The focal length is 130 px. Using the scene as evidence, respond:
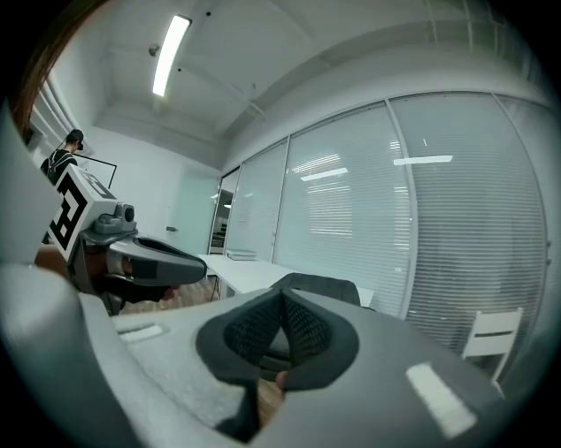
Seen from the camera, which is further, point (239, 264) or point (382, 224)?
point (239, 264)

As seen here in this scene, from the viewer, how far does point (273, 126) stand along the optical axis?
178.9cm

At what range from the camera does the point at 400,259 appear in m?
0.607

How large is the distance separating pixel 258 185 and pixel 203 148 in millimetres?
2105

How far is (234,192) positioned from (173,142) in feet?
6.170

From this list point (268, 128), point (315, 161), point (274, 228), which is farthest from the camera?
point (268, 128)

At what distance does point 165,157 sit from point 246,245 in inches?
98.88

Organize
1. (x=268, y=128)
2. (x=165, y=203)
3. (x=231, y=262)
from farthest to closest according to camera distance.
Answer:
(x=165, y=203)
(x=268, y=128)
(x=231, y=262)

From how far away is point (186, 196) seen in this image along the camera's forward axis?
7.856ft

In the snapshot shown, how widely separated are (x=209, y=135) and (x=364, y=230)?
3.639 meters

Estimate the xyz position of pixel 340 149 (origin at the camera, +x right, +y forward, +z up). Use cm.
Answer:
(51.4, 100.8, 64.3)

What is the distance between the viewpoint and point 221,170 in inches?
114.81

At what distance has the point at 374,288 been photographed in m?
0.671

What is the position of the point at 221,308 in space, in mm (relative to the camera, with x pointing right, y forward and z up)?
(-33, 64, -47)

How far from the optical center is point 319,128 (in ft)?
3.963

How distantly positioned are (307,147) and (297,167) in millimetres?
250

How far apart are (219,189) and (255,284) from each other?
2838 millimetres

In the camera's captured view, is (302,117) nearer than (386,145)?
No

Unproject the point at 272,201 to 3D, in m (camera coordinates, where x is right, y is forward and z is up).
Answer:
(-0.094, 1.473, 0.247)

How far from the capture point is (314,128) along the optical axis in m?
1.257

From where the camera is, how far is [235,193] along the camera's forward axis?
2172mm

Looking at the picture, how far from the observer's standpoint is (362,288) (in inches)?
27.18

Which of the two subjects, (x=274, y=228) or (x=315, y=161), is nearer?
(x=315, y=161)
